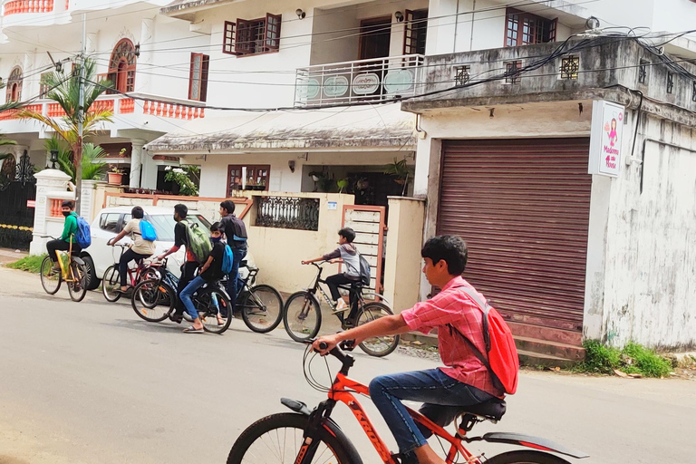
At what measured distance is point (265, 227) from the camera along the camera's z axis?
52.9ft

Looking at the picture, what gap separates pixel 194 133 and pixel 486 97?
36.1 ft

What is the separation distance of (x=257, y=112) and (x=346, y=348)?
16805 mm

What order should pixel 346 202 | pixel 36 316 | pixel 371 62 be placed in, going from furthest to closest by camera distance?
pixel 371 62 > pixel 346 202 > pixel 36 316

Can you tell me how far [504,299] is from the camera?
12.2m

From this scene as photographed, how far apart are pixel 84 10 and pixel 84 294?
14801 millimetres

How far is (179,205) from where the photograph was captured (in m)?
11.2

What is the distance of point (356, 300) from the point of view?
1074 cm

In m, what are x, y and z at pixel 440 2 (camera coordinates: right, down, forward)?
(1.95, -4.82, 16.58)

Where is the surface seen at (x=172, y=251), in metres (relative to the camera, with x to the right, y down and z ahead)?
(-2.58, 0.29, 11.62)

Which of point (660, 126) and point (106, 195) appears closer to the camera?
point (660, 126)

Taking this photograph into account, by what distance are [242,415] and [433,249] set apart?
127 inches

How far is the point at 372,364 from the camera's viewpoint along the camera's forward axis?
9570 mm

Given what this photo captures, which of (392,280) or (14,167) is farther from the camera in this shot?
(14,167)

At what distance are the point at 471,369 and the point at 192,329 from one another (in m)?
7.68

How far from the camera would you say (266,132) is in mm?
18672

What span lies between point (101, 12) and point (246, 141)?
9976 millimetres

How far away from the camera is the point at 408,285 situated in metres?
13.1

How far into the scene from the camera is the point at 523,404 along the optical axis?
7832 mm

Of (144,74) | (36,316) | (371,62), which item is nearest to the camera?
(36,316)

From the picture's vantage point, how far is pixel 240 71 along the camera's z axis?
20812 millimetres

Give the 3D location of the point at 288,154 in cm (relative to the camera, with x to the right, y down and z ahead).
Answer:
(-142, -185, 1886)

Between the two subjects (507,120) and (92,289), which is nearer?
(507,120)
